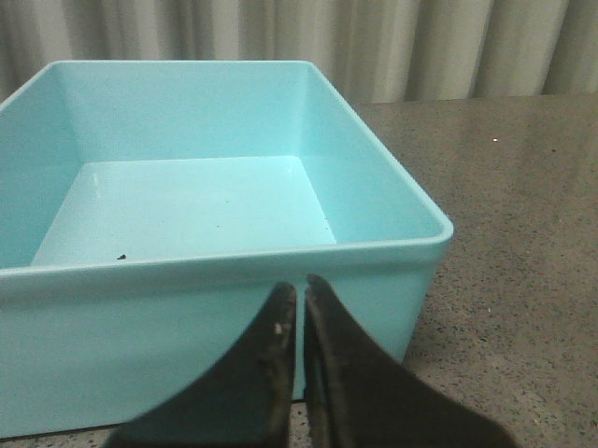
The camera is 0.21 metres above the work surface.
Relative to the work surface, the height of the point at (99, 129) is 0.04 metres.
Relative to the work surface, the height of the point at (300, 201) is 0.00 metres.
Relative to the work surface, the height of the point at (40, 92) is 0.09 metres.
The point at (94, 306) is 0.08 metres above the work surface.
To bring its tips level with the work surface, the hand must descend 0.12 metres.
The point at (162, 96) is 0.07 metres above the work surface.
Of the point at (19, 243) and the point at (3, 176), the point at (3, 176) is higher.
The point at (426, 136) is 0.00 metres above the work surface.
